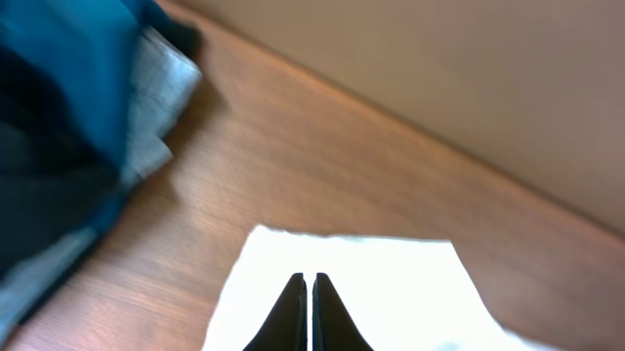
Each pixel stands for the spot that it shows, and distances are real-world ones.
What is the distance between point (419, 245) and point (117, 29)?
0.317 m

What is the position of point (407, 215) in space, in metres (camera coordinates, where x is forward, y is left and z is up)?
(0.331, -0.098, -0.042)

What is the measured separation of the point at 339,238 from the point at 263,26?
0.731ft

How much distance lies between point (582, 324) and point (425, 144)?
0.858 ft

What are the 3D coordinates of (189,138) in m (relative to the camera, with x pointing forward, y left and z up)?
(0.307, 0.120, 0.036)

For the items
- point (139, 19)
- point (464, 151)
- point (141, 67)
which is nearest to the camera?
point (139, 19)

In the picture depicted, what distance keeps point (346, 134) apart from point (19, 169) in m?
0.261

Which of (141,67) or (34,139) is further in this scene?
(141,67)

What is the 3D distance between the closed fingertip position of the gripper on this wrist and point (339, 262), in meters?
0.222

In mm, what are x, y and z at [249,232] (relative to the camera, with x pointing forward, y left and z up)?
(300, 61, -53)

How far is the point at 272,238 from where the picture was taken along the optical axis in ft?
0.995

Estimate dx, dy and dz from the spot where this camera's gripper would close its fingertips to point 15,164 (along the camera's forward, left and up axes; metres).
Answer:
(0.091, 0.176, 0.041)

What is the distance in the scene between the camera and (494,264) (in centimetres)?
33.8

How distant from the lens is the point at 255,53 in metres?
0.336

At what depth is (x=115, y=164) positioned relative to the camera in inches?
9.34

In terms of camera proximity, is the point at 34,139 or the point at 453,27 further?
the point at 453,27

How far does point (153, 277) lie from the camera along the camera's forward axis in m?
0.279

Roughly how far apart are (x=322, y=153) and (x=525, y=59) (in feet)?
0.610

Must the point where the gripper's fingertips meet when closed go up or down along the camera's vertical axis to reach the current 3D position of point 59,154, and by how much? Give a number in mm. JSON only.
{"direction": "up", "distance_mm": 48}

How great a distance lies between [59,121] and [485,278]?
41.4cm

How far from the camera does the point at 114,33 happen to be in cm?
21.1

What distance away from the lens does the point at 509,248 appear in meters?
0.345

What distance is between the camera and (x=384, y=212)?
12.89 inches

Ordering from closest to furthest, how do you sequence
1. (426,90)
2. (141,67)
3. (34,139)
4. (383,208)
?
(34,139), (141,67), (426,90), (383,208)

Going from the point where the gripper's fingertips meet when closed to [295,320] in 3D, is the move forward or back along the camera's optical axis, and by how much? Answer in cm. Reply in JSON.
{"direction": "back", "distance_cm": 2.9}

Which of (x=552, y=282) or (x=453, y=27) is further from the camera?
(x=552, y=282)

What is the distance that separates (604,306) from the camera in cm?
35.3
